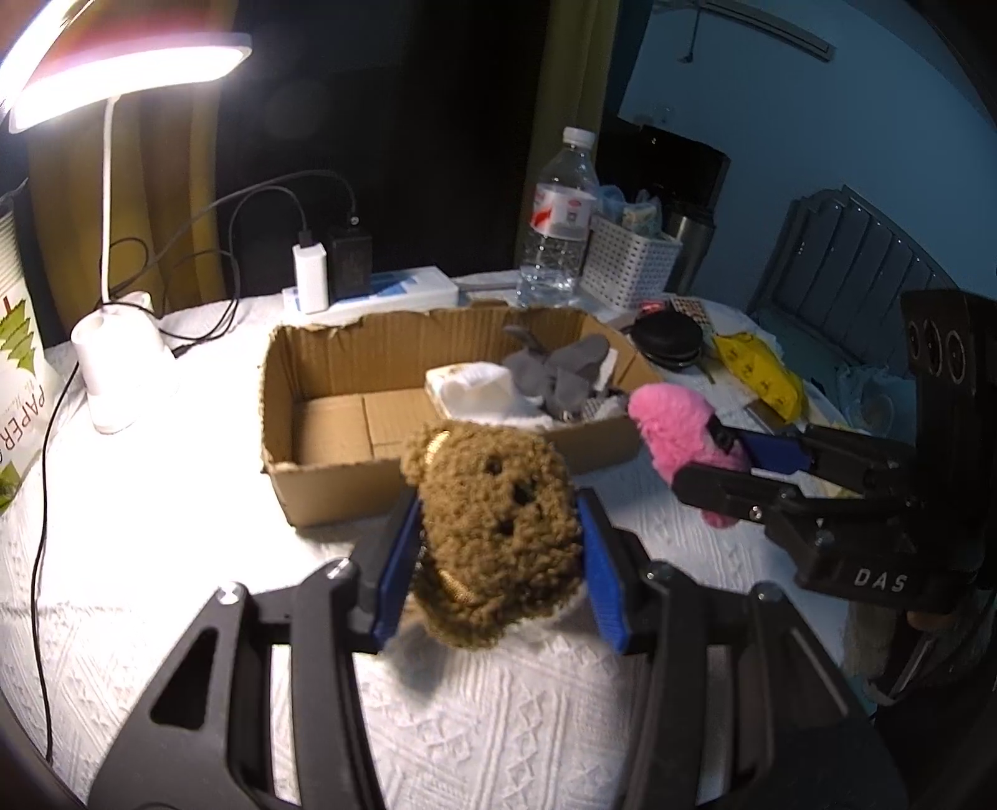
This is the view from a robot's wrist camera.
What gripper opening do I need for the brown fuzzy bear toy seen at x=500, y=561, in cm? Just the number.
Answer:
4.4
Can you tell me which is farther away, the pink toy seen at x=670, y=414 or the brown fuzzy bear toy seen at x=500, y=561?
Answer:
pink toy
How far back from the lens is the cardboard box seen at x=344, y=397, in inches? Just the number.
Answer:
11.0
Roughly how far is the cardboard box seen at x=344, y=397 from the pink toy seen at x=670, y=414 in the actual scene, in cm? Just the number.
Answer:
23.1
